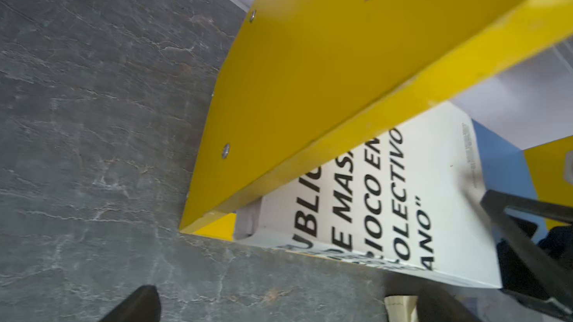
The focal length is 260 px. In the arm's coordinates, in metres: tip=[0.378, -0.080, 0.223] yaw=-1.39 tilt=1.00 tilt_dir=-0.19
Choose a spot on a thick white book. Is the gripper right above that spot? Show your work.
Thick white book: pixel (386, 208)
Spot straight below the gripper: (174, 292)
Gap right in the image: about 0.093 m
Gap up in the image: about 0.048 m
Image right, in the arm's axes = (cos(yaw), sin(yaw)) = (cos(-1.39), sin(-1.39)) = (0.180, -0.984)
Image up, in the arm's axes = (-sin(yaw), cos(yaw)) = (0.984, 0.180)
Move = gap right * image right + gap up * image up = 0.093 * (0.180, -0.984) + 0.048 * (0.984, 0.180) = (0.064, -0.083) m
Goal = tip + move = (0.378, -0.080) + (0.064, -0.083) = (0.442, -0.163) m
Distance to move = sqrt(0.064^2 + (-0.083)^2) = 0.105 m
Lined up (within 0.02 m)? 0.105 >= 0.02, so no
